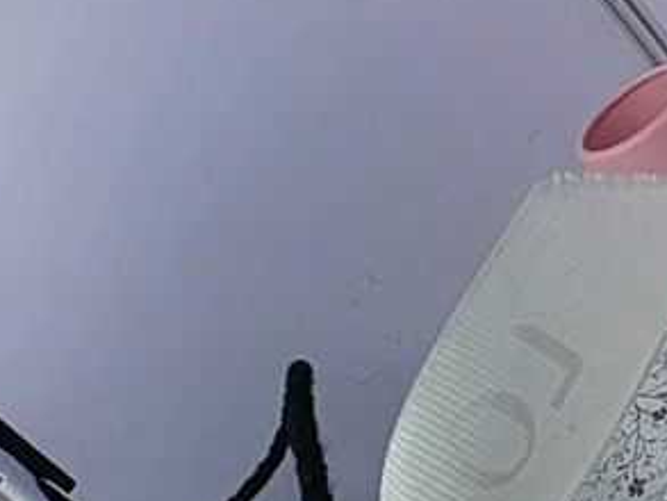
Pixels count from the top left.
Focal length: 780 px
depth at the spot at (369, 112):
80.9cm
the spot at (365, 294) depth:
82.9cm
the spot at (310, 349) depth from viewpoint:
82.2cm
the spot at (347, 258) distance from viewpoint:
82.0cm
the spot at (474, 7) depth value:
82.2cm
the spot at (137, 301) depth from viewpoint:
77.7cm
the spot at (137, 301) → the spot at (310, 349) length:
18.9cm
